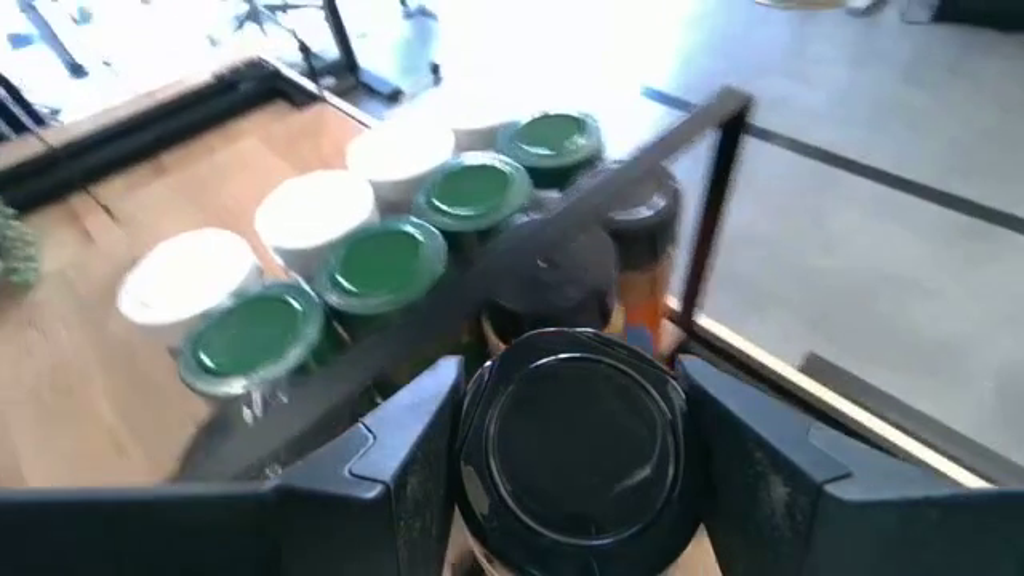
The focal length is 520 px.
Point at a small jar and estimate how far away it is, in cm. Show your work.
Pixel: (322, 202)
Edges: (273, 252), (356, 177)
Span in pixels = √((356 − 273)² + (252 − 177)²) = 112 px
Physical span ≈ 4.4 cm
Distance = focal length × physical span ÷ span in pixels = 520 × 4.4 ÷ 112 = 20.4 cm
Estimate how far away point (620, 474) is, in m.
0.09
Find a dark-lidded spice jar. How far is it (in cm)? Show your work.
Pixel: (552, 143)
Edges: (498, 150), (602, 150)
Span in pixels = 602 − 498 = 104 px
Physical span ≈ 4.1 cm
Distance = focal length × physical span ÷ span in pixels = 520 × 4.1 ÷ 104 = 20.5 cm
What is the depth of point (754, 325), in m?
1.27
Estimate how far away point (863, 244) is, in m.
1.42
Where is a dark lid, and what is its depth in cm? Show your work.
Pixel: (570, 442)
Edges: (460, 452), (684, 452)
Span in pixels = 684 − 460 = 224 px
Physical span ≈ 3.9 cm
Distance = focal length × physical span ÷ span in pixels = 520 × 3.9 ÷ 224 = 9.1 cm
